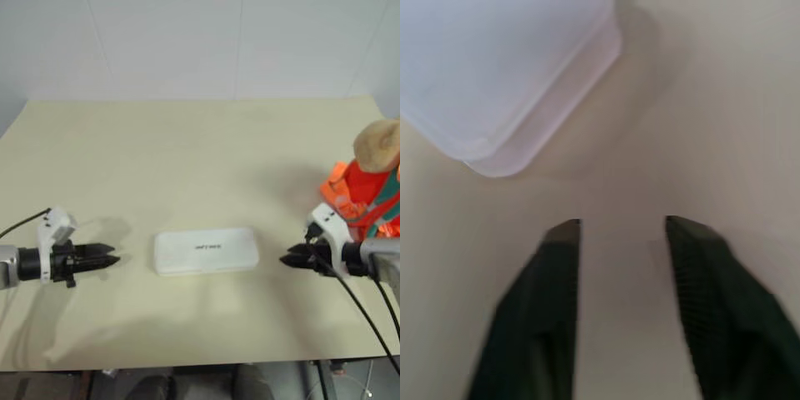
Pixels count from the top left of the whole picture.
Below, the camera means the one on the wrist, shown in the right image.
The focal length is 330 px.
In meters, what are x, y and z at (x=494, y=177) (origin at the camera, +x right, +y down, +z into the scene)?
(-0.042, -0.009, 0.132)

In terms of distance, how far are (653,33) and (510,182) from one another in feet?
0.28

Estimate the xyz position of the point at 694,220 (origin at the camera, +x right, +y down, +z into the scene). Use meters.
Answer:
(0.028, 0.006, 0.097)

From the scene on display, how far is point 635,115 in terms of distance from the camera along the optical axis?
12.6 centimetres

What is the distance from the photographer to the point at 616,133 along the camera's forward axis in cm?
12.6

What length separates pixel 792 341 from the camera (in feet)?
0.20

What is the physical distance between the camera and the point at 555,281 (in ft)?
0.22

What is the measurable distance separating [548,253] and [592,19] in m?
0.09

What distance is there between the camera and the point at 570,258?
73 millimetres

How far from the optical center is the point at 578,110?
0.13 metres

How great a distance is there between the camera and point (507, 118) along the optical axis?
111mm

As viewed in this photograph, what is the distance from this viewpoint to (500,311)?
0.07 m

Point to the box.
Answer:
[479, 67]
